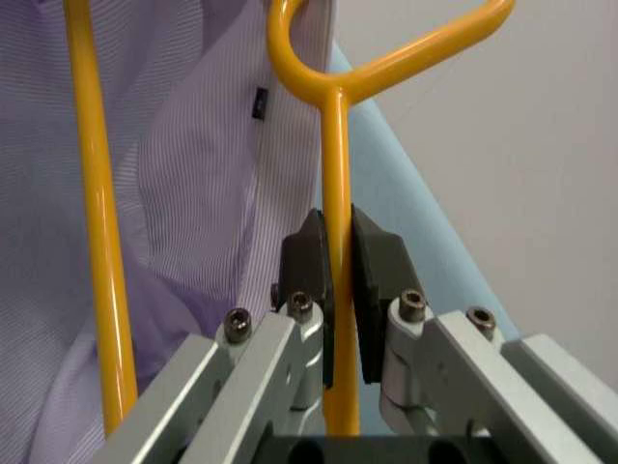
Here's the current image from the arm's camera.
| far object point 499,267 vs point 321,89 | point 499,267 |
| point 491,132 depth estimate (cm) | 57.9 |
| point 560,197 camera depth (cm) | 54.0 |
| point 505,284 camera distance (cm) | 56.4 |
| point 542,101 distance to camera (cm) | 55.3 |
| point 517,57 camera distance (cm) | 56.7 |
